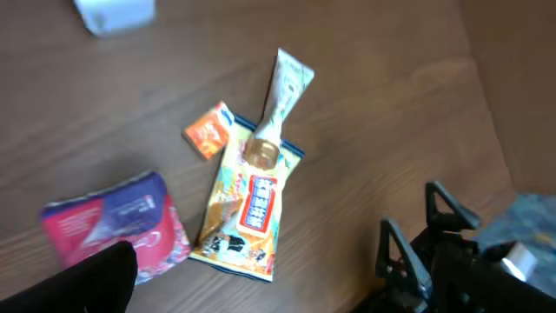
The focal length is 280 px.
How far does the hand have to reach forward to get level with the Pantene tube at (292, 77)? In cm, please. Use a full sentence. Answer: Ignoring sideways offset, the Pantene tube at (292, 77) is ahead of the fingertips along the tool axis by 40.9 cm.
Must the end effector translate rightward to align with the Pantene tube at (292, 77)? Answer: yes
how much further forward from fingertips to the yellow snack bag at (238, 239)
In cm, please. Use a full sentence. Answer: Moving straight along its axis, the tool tip reaches the level of the yellow snack bag at (238, 239) after 23.5 cm.
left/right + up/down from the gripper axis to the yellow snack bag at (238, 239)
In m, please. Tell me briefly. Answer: You'd move 0.057 m left and 0.207 m down.
